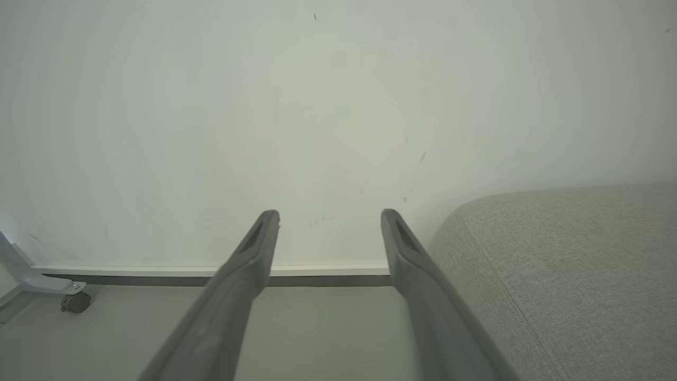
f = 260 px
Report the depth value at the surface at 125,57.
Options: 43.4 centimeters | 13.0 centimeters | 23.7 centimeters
43.4 centimeters

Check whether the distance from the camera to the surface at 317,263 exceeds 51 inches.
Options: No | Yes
No

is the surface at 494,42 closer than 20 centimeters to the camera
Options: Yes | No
No

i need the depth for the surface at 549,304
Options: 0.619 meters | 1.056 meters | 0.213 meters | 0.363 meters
0.213 meters

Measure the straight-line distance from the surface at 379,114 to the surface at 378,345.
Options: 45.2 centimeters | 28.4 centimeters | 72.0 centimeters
45.2 centimeters

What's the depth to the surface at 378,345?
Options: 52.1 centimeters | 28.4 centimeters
52.1 centimeters

